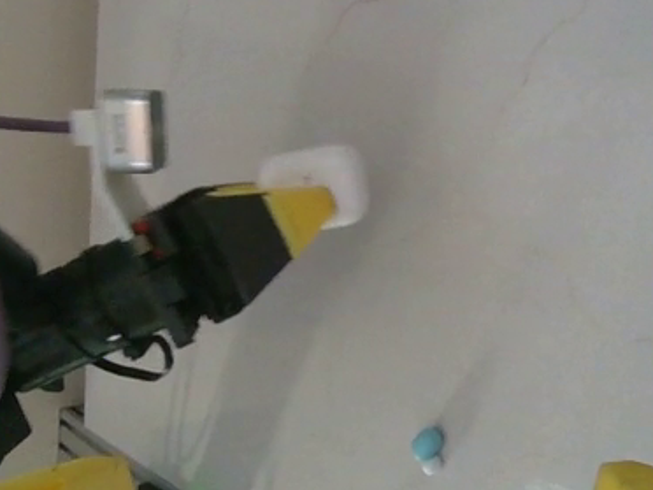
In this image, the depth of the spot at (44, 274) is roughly 36 centimetres.
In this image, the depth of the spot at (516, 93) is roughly 38 centimetres.
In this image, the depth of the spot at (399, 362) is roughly 44 centimetres.
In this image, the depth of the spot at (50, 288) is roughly 35 centimetres.
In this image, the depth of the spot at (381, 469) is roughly 45 centimetres.
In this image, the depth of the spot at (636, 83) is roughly 33 centimetres.
